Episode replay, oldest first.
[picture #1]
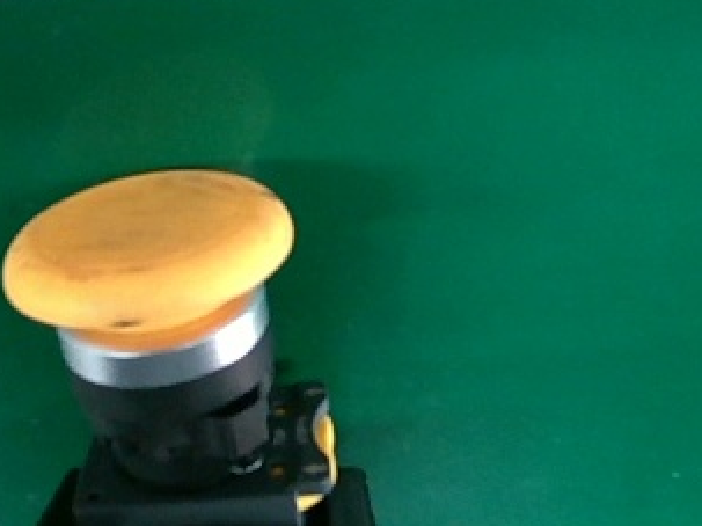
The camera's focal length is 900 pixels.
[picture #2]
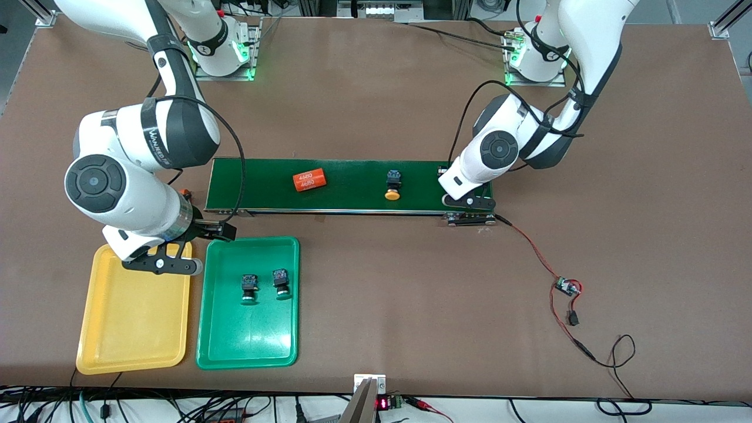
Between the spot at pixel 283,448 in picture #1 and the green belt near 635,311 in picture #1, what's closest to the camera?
The spot at pixel 283,448 in picture #1 is closest.
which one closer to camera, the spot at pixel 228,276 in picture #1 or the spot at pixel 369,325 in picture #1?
The spot at pixel 228,276 in picture #1 is in front.
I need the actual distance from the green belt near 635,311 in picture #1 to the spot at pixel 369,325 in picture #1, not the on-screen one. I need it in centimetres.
Roughly 4.5 cm.
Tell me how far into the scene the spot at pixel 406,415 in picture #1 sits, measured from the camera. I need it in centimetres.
Around 16.0 cm.
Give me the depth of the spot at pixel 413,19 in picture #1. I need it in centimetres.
About 12.9 cm from the camera.
